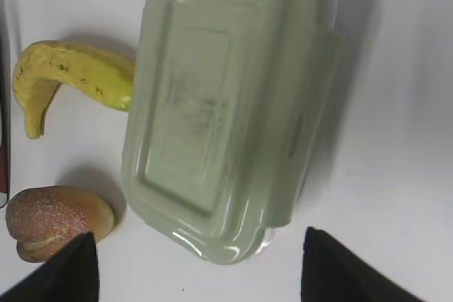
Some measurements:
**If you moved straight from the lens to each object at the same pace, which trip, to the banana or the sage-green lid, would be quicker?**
the sage-green lid

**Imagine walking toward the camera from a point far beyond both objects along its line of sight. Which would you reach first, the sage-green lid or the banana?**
the banana

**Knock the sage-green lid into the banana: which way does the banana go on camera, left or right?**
left

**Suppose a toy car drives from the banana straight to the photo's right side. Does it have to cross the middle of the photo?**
yes

